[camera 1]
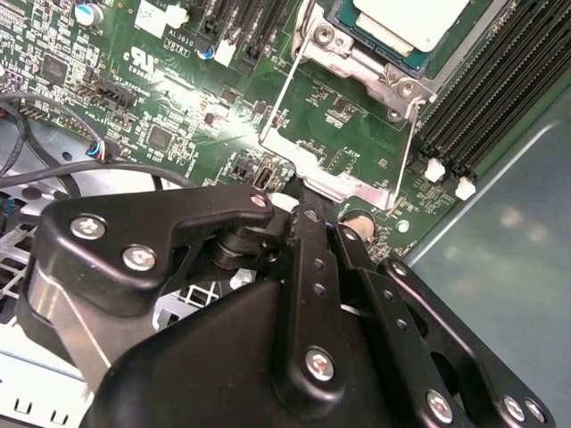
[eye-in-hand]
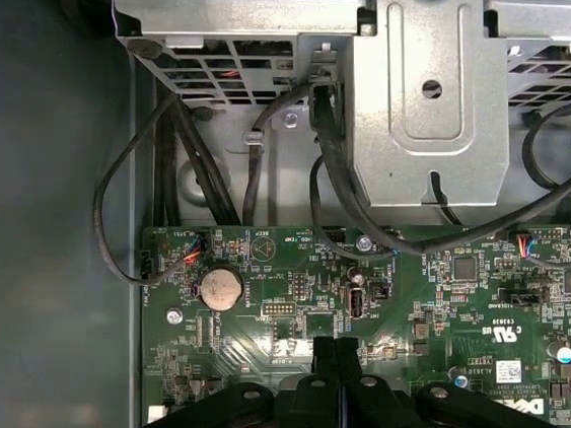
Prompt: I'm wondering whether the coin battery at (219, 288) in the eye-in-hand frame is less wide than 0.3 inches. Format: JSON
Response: {"value": false}

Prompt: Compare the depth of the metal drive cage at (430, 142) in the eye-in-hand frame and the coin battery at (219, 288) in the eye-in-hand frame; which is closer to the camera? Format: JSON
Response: {"value": "metal drive cage"}

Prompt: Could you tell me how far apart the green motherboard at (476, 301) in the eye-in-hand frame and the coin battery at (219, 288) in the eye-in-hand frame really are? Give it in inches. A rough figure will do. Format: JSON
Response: {"value_in": 5}

